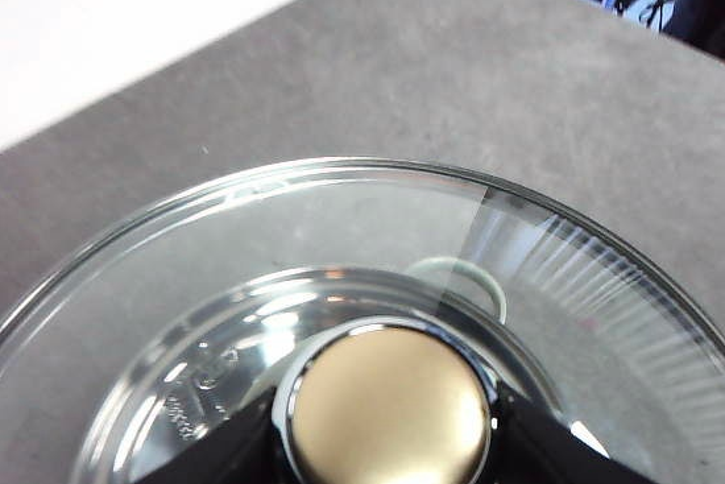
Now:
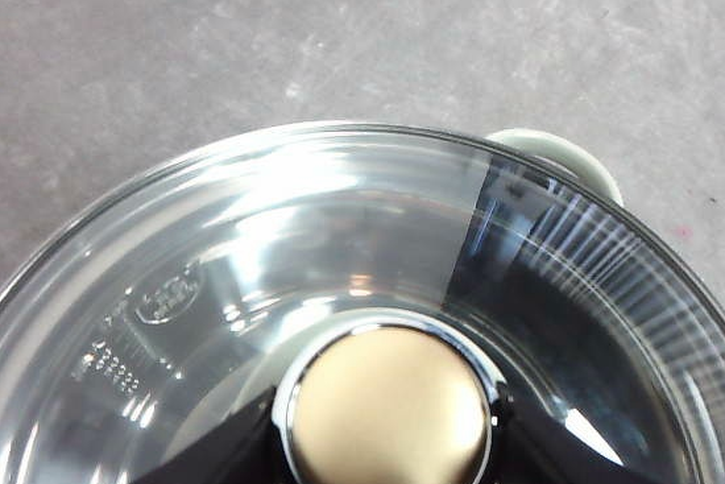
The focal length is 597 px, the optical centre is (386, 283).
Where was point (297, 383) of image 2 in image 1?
moved
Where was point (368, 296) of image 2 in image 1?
hidden
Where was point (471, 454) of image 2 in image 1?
moved
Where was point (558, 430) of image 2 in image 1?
on the gripper
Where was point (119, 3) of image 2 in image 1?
[175, 178]
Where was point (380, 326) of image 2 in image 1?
moved
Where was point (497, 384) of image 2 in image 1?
on the gripper
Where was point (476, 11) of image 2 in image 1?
hidden
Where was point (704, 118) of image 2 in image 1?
hidden
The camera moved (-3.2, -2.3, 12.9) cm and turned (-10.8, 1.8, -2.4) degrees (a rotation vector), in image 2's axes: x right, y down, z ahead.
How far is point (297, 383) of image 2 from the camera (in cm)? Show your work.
Match in image 1: it moved, so can't triangulate
Depth by eye: about 11.0 cm
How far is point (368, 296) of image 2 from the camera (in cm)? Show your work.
Match in image 1: hidden, so can't triangulate
Depth by eye: about 24.4 cm
